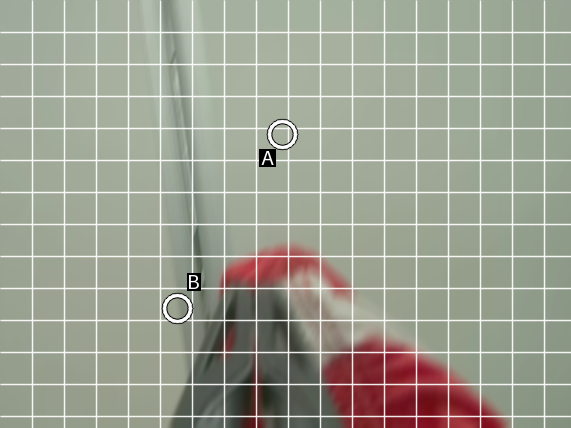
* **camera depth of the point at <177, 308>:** 498 mm.
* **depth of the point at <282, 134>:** 603 mm.
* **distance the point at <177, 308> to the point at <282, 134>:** 261 mm.
